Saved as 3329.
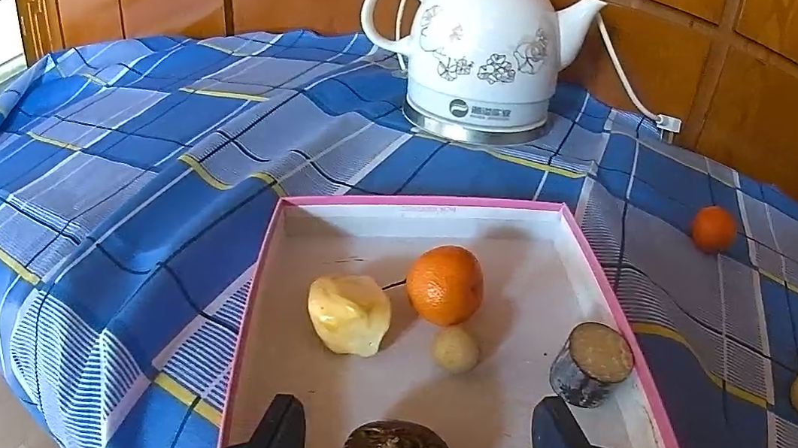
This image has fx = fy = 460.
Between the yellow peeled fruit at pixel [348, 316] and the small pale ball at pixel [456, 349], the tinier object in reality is the small pale ball.
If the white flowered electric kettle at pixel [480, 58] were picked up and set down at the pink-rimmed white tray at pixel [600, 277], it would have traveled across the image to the right.
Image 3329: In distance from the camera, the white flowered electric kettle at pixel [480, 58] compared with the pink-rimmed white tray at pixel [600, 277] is farther.
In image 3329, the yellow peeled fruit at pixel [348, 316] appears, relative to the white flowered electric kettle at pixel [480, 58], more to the left.
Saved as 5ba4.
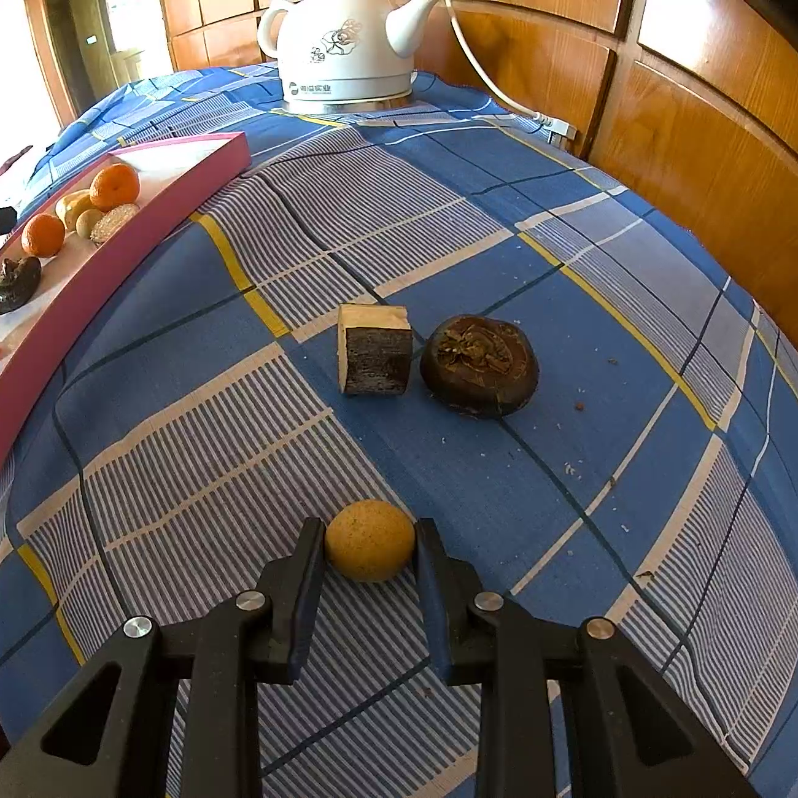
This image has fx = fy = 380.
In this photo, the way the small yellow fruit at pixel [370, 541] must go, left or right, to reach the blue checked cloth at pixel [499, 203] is right.
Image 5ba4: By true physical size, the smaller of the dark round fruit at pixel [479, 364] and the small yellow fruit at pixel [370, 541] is the small yellow fruit.
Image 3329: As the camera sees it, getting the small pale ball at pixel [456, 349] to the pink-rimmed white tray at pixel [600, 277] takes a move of 8 centimetres right, 3 centimetres up and 3 centimetres forward.
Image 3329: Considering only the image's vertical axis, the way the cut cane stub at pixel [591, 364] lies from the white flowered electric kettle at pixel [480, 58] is down.
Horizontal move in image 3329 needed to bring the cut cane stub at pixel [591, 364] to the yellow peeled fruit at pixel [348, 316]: left.
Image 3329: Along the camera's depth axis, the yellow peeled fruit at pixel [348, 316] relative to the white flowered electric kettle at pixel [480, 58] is closer.
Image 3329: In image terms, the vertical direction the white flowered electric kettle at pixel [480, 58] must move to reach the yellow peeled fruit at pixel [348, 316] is down.
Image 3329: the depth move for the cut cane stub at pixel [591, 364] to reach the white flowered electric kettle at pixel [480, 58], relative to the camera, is farther
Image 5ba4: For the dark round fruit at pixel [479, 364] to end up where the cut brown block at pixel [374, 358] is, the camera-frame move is 4 centimetres left, 0 centimetres up and 1 centimetre back.
